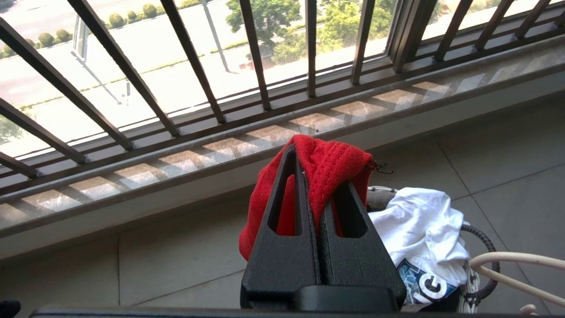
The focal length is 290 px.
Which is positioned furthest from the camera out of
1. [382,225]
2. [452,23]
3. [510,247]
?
[510,247]

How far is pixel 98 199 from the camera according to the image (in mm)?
759

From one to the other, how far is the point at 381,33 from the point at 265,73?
346 mm

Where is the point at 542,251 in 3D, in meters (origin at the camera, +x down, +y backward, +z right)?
(0.270, -0.882, 0.798)

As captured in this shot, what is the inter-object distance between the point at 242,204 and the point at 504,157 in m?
0.963

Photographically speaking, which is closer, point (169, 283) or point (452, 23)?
point (452, 23)

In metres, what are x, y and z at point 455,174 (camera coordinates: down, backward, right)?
(0.036, -1.017, 0.610)

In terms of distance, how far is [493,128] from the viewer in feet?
3.568

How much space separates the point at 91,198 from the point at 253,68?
552mm

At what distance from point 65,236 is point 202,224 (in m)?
0.425

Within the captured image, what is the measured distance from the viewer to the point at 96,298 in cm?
91.4

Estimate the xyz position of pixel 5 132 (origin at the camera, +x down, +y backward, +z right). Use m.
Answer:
(-0.077, -0.694, -0.681)

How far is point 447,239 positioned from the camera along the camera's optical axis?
1.837 feet

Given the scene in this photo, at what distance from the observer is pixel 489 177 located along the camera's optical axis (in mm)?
1002

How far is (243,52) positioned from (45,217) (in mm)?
685

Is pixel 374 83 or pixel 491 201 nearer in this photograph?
pixel 374 83

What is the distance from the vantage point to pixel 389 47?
2.723 ft

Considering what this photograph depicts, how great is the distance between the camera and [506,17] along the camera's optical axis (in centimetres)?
83.8

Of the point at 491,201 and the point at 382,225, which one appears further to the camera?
the point at 491,201

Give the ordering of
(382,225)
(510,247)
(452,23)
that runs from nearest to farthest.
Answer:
1. (382,225)
2. (452,23)
3. (510,247)

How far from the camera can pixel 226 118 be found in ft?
2.572

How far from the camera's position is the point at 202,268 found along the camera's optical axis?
0.929 meters

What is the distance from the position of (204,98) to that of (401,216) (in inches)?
22.36
